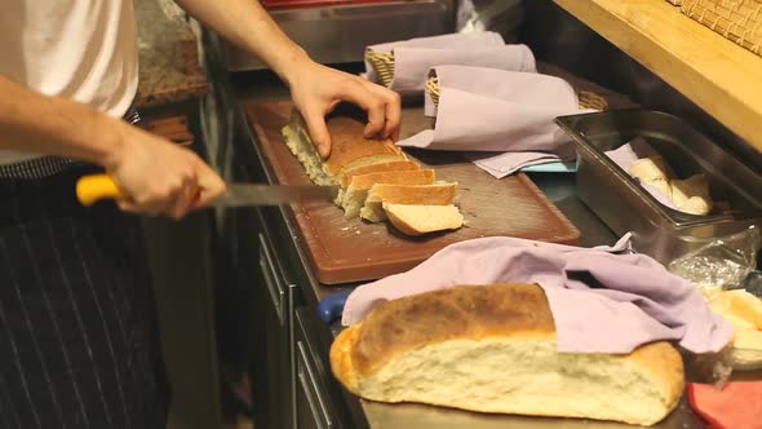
> Which has the lower depth value, the wicker basket at pixel [581, 96] or the brown cutting board at pixel [381, 239]?
the brown cutting board
> From where this photo was taken, how far away is the folded cloth napkin at pixel [571, 290], in metres? Roughly is fine.
1.3 meters
> Tell me how far into the scene the spot at pixel [548, 92] sits, measured from the camera. [metres] Roughly is fine.
1.7 meters
> I need the actual distance from the wicker basket at pixel [581, 96] to the folded cloth napkin at pixel [571, 290], not the on-screen one. [metres] Roughly is fine.
0.5 meters
> What depth does the camera see the spot at pixel [707, 154] at, in metres? Roughly is fine.
1.5 meters
> How far back from the lens is the spot at pixel [422, 216], in metres? Roughly is fine.
1.4 meters
> Along the viewing direction, how far away is the spot at pixel [545, 296], in metres? Roughly is fine.
1.2 meters
> What's the straight distance from the brown cutting board at pixel [381, 239] over to the spot at pixel [707, 154], in metres? Roughly is fine.
0.4 meters
